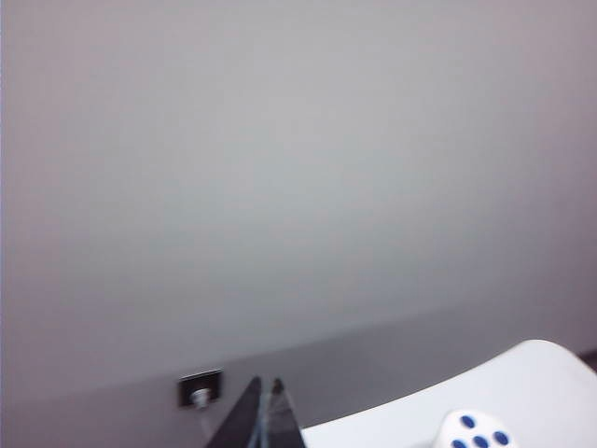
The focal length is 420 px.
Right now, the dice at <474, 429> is 427 millimetres from the gripper tips.
